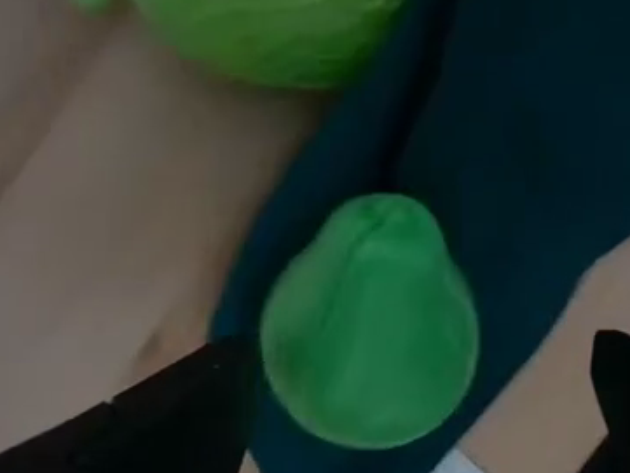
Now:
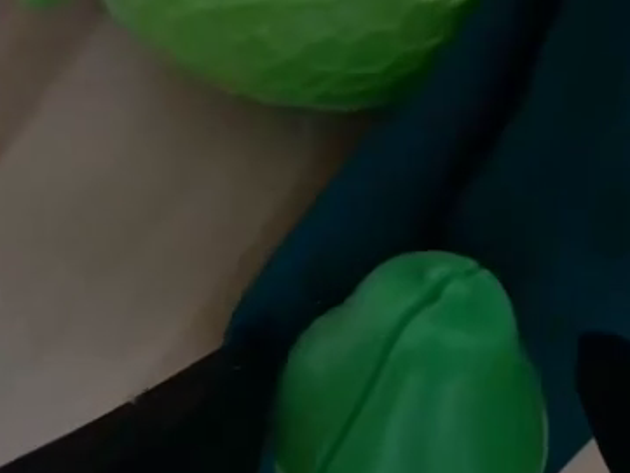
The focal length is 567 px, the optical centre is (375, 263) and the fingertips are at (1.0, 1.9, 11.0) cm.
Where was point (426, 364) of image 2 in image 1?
[376, 270]
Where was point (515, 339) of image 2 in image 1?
[446, 254]
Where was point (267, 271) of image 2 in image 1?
[256, 225]
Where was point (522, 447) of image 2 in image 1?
[456, 340]
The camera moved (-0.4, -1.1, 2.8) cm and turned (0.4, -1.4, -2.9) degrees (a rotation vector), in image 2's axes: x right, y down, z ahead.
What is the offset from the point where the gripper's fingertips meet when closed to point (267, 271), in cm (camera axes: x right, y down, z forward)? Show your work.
In image 1: (256, 225)
Lens distortion: small
With the camera's turn undone = (256, 225) rotated by (-0.4, 1.4, 2.9) degrees = (272, 224)
Parallax in y = 224 - 271 = -47 px
Pixels from centre = 224 - 263 = -39 px
Depth = (focal length × move down - pixels from centre × move ahead) / parallax = (567 × (-1.1) - (-39) × 2.8) / (-47) = (-623.7 - (-109.2)) / (-47) = -514.5 / (-47) = 10.9 cm
Right of the camera = (x - centre x) × depth / focal length = (267 - 375) × 10.9 / 567 = -2.1 cm
Down from the camera = (y - centre y) × depth / focal length = (271 - 263) × 10.9 / 567 = 0.2 cm
From the fingertips = (right, down, depth) - fingertips = (-2.1, 0.2, 10.9) - (1.0, 1.9, 11.0) = (-3.1, -1.7, -0.1) cm
Between the fingers? maybe
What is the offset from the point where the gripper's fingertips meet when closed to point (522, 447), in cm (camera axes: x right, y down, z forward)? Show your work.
In image 1: (456, 340)
Lens distortion: small
With the camera's turn undone = (456, 340) rotated by (-0.4, 1.4, 2.9) degrees = (466, 349)
Parallax in y = 349 - 447 = -98 px
Pixels from centre = 349 - 263 = 86 px
Depth = (focal length × move down - pixels from centre × move ahead) / parallax = (567 × (-1.1) - 86 × 2.8) / (-98) = (-623.7 - 240.8) / (-98) = -864.5 / (-98) = 8.8 cm
Right of the camera = (x - centre x) × depth / focal length = (522 - 375) × 8.8 / 567 = 2.3 cm
Down from the camera = (y - centre y) × depth / focal length = (447 - 263) × 8.8 / 567 = 2.9 cm
From the fingertips = (right, down, depth) - fingertips = (2.3, 2.9, 8.8) - (1.0, 1.9, 11.0) = (1.3, 1.0, -2.2) cm
Between the fingers? yes
